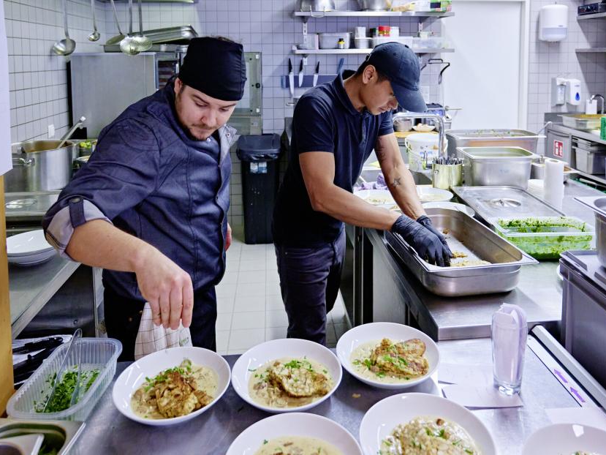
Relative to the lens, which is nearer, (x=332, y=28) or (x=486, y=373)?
(x=486, y=373)

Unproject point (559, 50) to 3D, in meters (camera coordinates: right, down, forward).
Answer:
(2.79, -1.92, 6.19)

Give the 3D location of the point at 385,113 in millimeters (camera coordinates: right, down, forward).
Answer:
(377, -519, 2599)

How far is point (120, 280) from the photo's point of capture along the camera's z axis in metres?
1.86

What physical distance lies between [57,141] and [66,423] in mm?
2873

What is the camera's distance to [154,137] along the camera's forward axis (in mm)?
1588

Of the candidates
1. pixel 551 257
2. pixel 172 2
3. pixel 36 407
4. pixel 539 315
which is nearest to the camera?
pixel 36 407

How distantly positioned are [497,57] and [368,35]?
155 cm

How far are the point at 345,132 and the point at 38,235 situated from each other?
4.48 feet

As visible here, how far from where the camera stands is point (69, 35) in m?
4.54

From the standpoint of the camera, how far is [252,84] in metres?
5.77

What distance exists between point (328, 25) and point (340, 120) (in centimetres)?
376

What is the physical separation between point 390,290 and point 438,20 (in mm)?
4386

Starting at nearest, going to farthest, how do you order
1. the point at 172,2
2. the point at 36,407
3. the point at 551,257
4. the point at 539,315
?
1. the point at 36,407
2. the point at 539,315
3. the point at 551,257
4. the point at 172,2

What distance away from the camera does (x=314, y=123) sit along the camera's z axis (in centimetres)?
227

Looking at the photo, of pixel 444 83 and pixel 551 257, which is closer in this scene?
pixel 551 257

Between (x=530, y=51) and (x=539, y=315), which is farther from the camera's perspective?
(x=530, y=51)

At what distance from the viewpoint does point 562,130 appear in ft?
19.8

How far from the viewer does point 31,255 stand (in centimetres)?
212

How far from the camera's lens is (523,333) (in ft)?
4.29

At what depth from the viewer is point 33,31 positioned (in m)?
3.83

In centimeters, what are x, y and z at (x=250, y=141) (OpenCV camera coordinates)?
(-53, -86, 571)

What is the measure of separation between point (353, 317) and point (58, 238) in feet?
8.02
